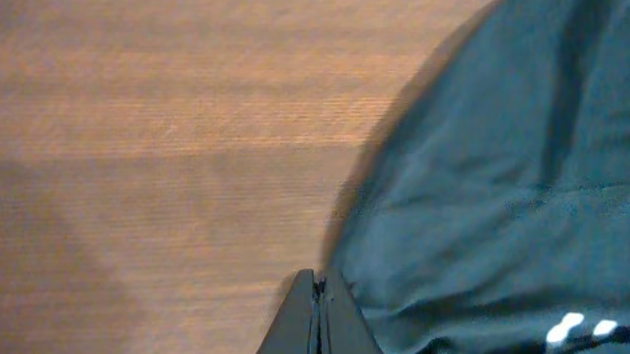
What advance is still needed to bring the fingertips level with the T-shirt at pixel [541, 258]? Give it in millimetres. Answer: ~153 mm
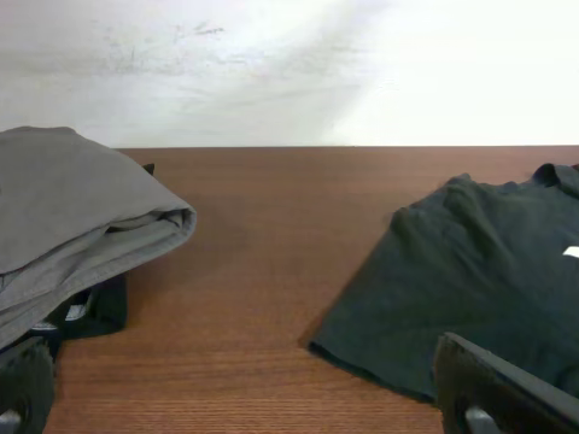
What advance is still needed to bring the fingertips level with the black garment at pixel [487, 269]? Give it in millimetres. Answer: ~227 mm
